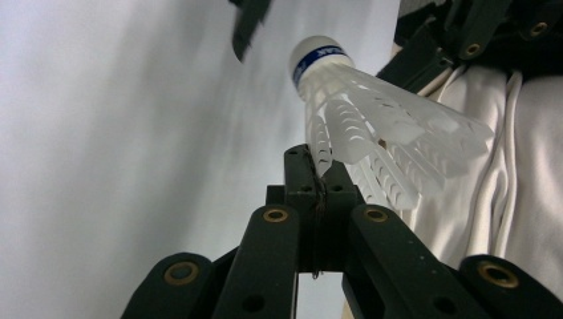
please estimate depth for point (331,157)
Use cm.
10 cm.
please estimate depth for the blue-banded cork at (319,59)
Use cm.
10 cm.
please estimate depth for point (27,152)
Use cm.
17 cm.
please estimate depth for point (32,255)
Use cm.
17 cm.
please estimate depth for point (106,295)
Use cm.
17 cm.
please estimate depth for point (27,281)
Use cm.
16 cm.
